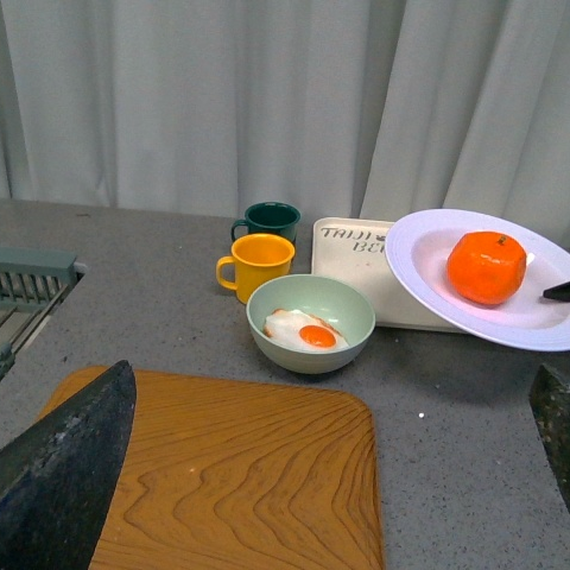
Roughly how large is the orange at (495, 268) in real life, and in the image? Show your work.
True size ~ 7.2 cm
Edge pixels: (447, 268), (525, 268)
Size in the image = 525 - 447 = 78 px
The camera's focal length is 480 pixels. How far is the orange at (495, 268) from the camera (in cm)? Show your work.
Depth = focal length * true size / size in the image = 480 * 7.2 / 78 = 44.3 cm
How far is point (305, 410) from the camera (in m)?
0.438
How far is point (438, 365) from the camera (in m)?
0.518
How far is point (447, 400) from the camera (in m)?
0.473
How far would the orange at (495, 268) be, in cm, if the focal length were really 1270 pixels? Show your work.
Depth = focal length * true size / size in the image = 1270 * 7.2 / 78 = 117.2 cm
